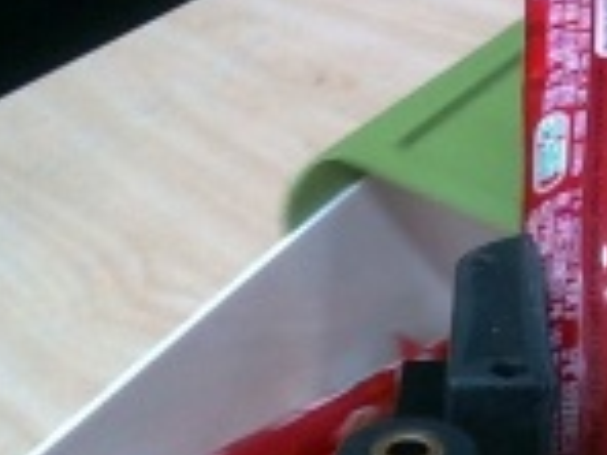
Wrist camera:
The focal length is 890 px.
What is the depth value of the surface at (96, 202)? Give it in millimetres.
Maybe 457 mm.
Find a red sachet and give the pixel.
(596, 129)
